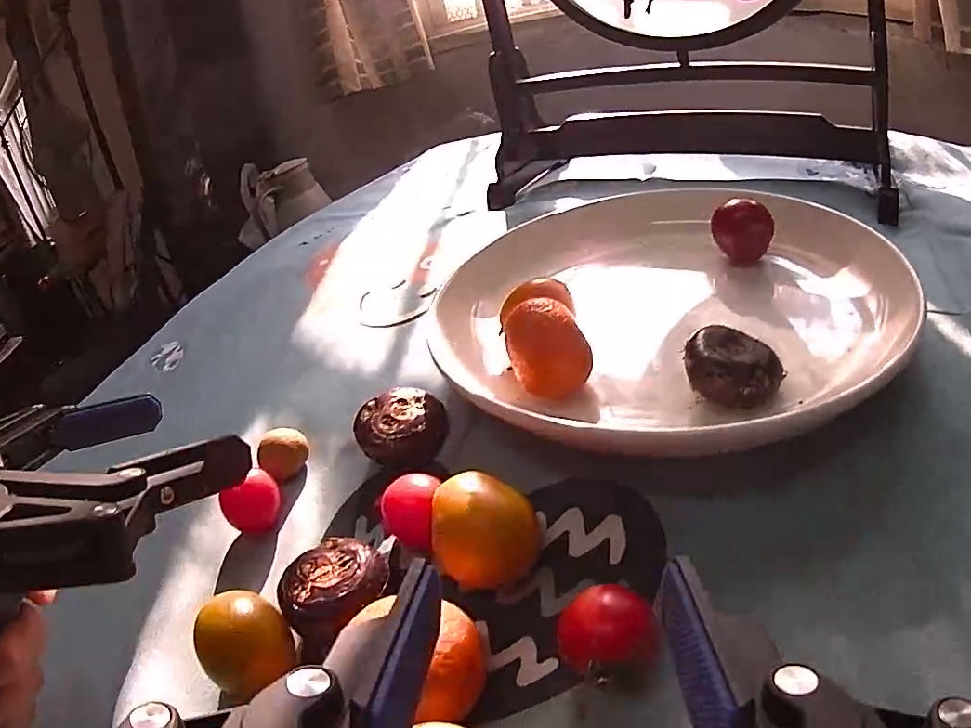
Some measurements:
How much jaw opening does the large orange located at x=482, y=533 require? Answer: 1.5 inches or so.
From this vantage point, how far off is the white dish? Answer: Its depth is about 11.2 inches.
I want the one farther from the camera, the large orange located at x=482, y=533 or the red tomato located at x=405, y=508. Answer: The red tomato is the more distant one.
